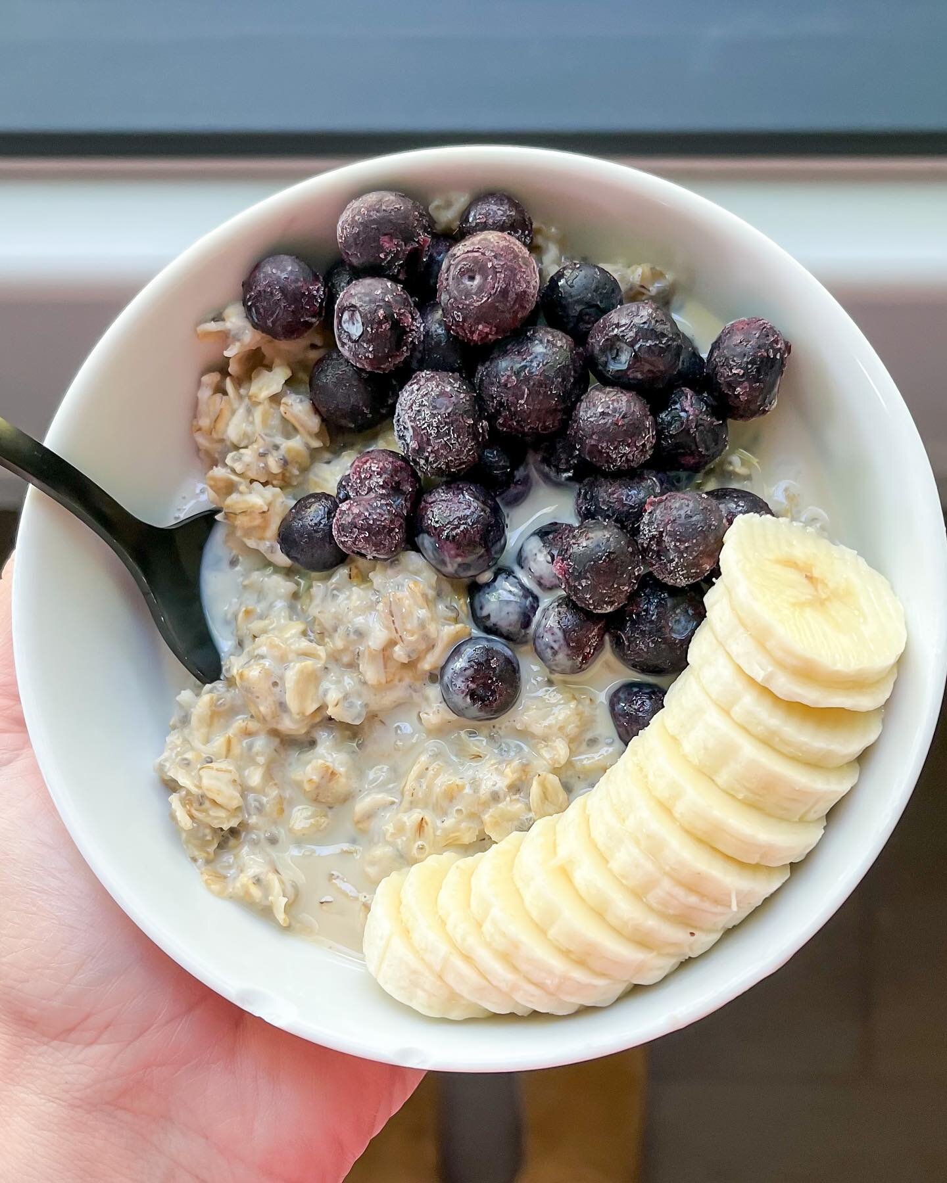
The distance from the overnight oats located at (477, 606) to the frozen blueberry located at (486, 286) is 6 centimeters.
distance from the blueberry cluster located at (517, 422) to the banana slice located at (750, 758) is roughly 7 centimeters
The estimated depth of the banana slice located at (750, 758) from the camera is 25 centimeters.
